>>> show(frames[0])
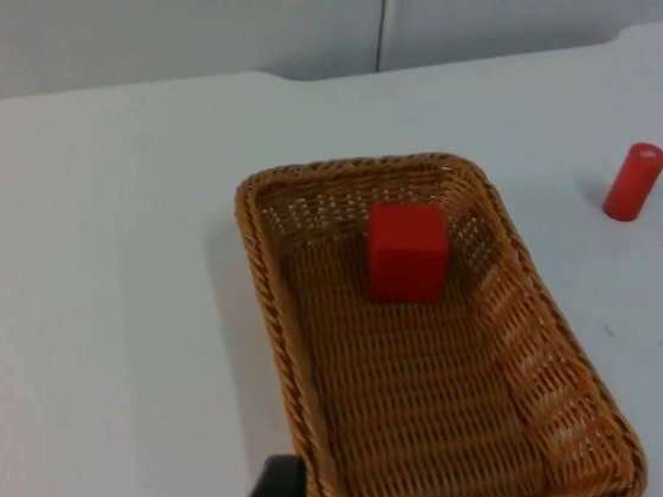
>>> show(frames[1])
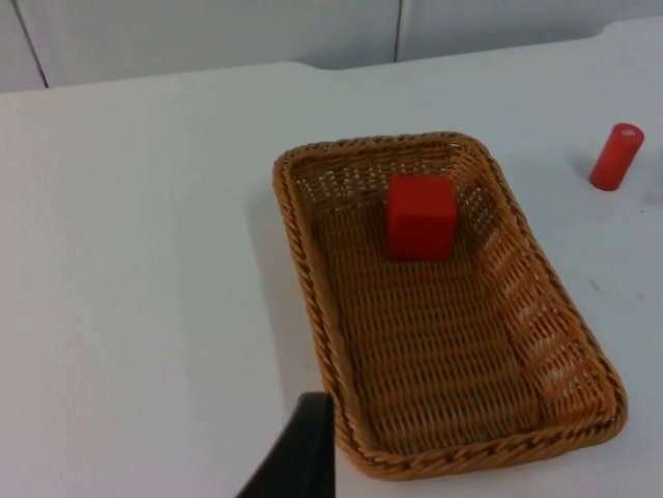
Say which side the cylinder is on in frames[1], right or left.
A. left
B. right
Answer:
B
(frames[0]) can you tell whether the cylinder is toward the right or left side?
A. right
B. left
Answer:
A
